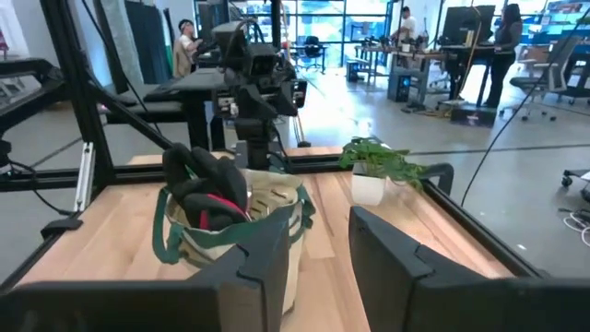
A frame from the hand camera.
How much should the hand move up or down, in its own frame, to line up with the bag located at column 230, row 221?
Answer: down: 103 millimeters
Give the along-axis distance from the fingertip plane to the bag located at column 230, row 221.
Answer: approx. 170 millimeters
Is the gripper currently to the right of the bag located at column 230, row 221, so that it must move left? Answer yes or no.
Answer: yes
